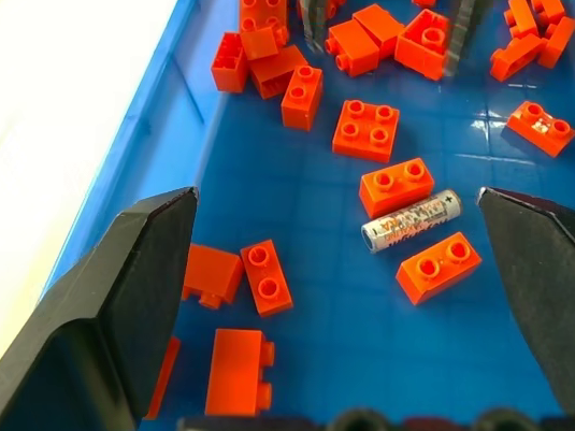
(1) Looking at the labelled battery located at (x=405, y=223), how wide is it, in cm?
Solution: 1.2 centimetres
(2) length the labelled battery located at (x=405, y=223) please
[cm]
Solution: 4.8 centimetres
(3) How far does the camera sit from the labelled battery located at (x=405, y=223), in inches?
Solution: 7.5 inches
